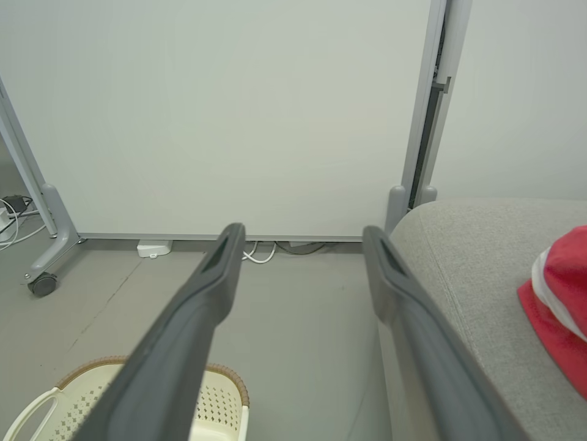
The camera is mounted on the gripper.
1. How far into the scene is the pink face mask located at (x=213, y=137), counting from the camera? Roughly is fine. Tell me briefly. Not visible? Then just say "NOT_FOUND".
NOT_FOUND
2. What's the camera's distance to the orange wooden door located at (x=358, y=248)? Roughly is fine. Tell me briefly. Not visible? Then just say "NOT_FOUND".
NOT_FOUND
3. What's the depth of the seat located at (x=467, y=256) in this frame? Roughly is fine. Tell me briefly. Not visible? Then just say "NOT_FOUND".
The estimated depth of the seat located at (x=467, y=256) from the camera is 0.35 meters.
